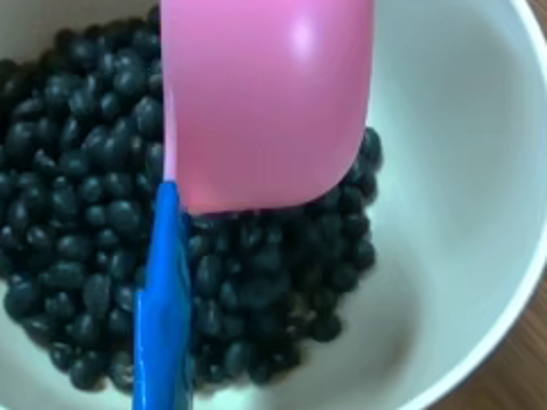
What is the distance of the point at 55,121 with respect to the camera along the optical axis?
20.8 cm

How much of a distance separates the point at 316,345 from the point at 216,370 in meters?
0.03

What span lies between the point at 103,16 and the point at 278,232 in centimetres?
8.9

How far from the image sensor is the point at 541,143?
18.0 cm

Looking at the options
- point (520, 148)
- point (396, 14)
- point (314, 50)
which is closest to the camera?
point (314, 50)

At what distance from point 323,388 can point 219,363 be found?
2.9 centimetres

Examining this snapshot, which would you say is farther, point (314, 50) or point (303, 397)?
point (303, 397)

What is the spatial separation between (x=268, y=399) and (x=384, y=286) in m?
0.05

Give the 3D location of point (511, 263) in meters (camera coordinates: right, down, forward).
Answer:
(0.052, 0.014, 0.172)

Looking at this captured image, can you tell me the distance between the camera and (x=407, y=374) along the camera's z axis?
17.1 centimetres

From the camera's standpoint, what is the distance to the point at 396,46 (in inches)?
8.81

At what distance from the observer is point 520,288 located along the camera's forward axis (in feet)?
0.53

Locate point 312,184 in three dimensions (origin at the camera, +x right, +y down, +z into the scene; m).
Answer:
(0.006, -0.003, 0.136)

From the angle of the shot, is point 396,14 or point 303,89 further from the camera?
point 396,14

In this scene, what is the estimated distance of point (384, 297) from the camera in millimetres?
213

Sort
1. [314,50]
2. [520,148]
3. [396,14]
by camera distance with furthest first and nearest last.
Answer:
[396,14]
[520,148]
[314,50]

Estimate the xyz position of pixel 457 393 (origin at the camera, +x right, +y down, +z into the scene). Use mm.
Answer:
(61, 64, 256)

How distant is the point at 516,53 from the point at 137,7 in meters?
0.11

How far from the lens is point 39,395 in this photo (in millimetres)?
167

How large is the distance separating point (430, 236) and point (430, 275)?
14 mm

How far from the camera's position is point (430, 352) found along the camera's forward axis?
175 millimetres

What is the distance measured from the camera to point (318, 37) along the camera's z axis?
121mm

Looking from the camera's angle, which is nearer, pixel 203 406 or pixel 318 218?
pixel 203 406
